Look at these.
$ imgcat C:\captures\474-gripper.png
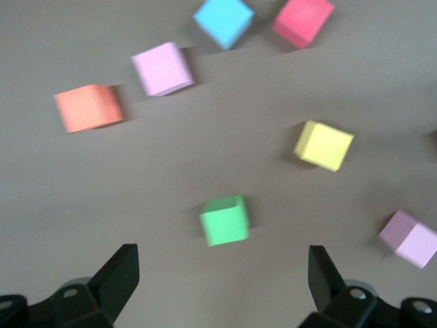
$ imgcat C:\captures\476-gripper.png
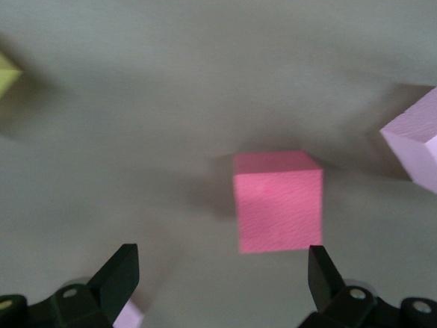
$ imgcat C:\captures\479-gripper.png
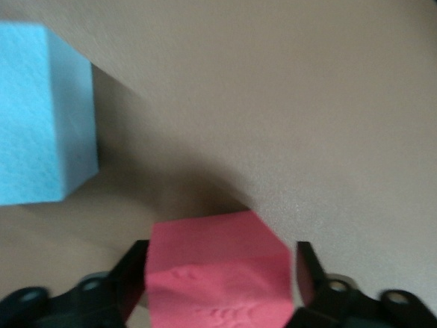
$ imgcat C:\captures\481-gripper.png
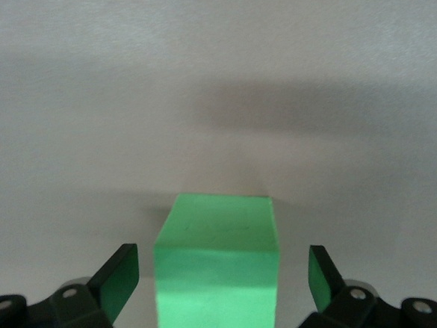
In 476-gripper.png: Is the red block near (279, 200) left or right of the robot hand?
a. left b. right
b
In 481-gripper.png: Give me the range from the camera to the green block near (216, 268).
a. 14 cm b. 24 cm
a
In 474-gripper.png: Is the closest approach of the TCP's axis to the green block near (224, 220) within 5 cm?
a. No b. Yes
a
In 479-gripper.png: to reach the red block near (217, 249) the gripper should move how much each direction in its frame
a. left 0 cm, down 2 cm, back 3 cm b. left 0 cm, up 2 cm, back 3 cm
b
